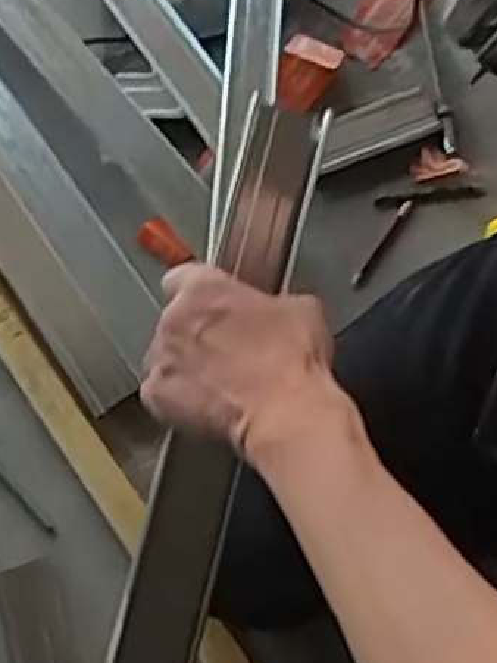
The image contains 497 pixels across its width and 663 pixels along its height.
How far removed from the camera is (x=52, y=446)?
789 millimetres

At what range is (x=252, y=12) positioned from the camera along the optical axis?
34.88 inches

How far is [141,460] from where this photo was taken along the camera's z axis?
2.600 ft

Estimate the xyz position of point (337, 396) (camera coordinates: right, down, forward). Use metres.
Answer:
(0.044, 0.032, 0.470)

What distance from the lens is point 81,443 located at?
78.4cm

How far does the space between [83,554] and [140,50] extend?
469mm

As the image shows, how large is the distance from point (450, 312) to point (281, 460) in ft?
0.622

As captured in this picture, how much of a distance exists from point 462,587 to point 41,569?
428 millimetres

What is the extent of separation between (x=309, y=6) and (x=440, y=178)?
8.52 inches

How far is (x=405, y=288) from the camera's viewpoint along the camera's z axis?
24.86 inches

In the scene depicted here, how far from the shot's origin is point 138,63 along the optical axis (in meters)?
0.885

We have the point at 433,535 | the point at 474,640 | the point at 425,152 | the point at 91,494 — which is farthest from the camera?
the point at 425,152

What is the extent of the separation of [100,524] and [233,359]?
0.319 m

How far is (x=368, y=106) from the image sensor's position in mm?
878

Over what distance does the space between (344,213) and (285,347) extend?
0.366 m

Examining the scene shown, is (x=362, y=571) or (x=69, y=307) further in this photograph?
(x=69, y=307)

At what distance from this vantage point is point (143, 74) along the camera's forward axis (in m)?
0.880

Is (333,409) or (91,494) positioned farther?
(91,494)

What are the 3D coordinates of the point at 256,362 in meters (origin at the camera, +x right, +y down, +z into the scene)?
(0.004, 0.016, 0.498)

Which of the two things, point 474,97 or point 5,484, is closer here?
point 5,484

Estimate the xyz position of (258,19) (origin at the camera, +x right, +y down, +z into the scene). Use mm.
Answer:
(9, -294, 886)

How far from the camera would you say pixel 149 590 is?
54.6 cm

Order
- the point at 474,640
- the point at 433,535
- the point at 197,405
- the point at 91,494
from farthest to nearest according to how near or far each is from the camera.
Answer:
the point at 91,494 > the point at 197,405 > the point at 433,535 > the point at 474,640
